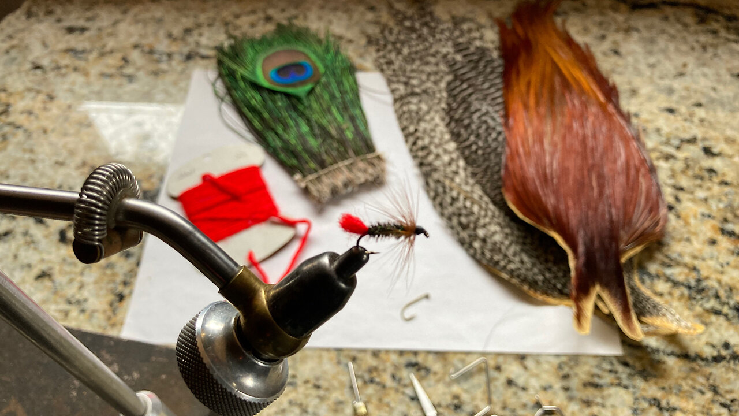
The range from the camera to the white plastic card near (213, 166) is 0.431 meters.
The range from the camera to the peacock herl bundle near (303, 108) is 0.452 meters.
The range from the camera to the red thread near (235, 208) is 0.415 meters.
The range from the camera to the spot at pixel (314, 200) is 0.420 meters.
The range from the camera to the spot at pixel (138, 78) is 0.475 meters.
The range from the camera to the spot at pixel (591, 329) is 0.372 meters.
